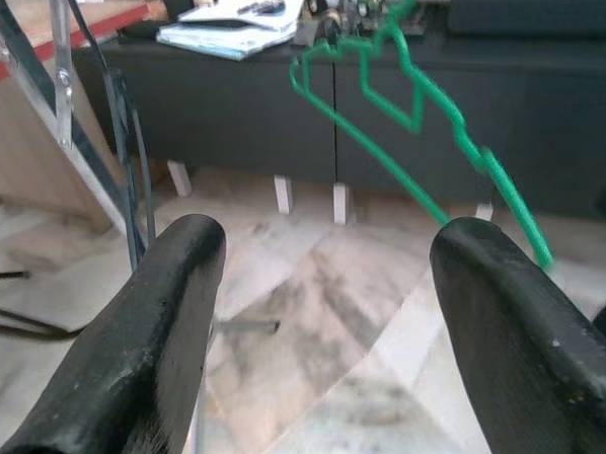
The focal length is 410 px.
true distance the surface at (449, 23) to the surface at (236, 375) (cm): 88
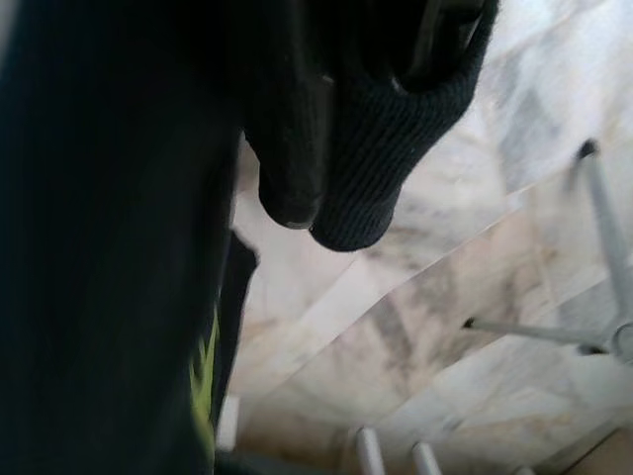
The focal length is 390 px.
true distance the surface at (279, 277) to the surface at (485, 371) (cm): 60
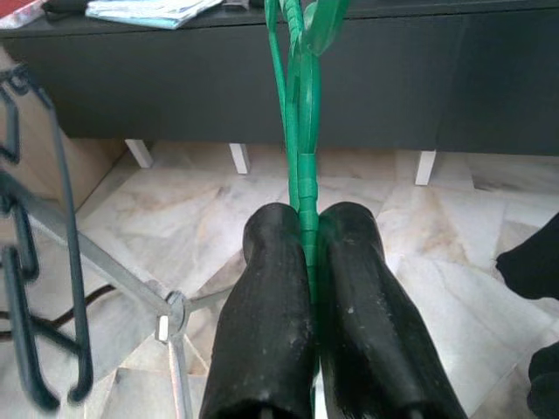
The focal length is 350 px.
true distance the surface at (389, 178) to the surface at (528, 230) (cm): 38
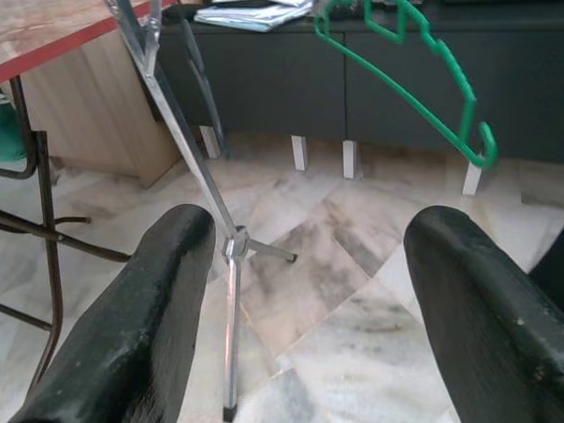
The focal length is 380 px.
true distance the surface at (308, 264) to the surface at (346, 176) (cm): 40
